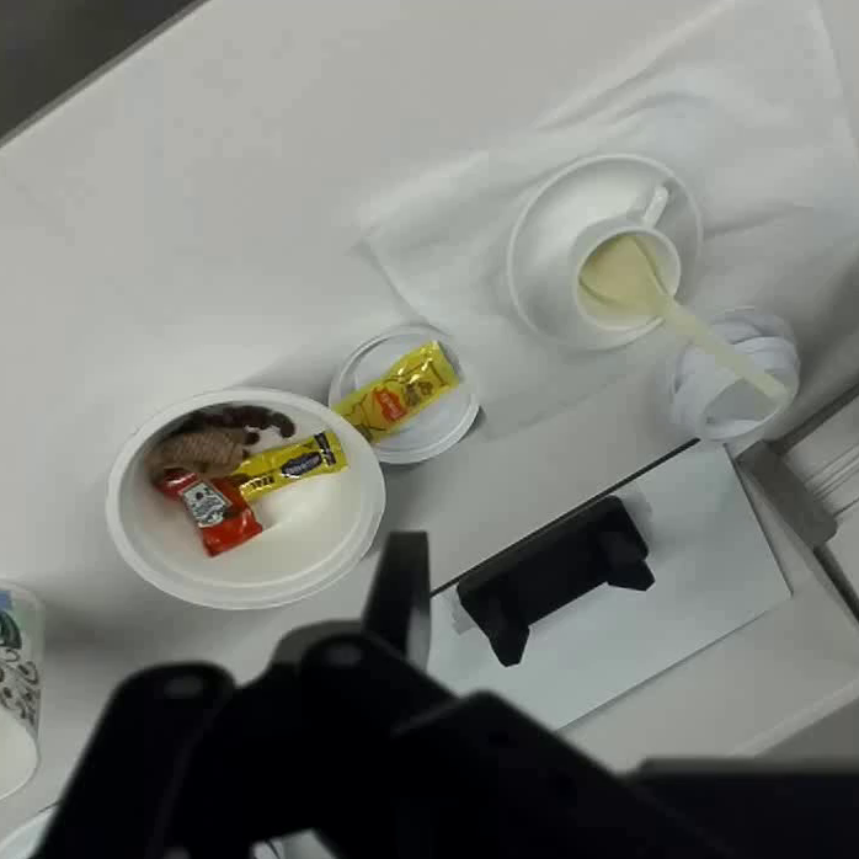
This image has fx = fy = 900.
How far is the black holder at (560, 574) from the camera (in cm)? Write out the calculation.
Actual size: about 13.0 cm
Edges: (477, 626), (639, 532)
Size in the image = sqrt((639 - 477)^2 + (626 - 532)^2) = 187 px
Distance = focal length * actual size / size in the image = 900 * 13.0 / 187 = 62.6 cm
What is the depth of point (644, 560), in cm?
63.5
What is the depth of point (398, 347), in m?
0.534
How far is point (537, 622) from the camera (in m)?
0.687
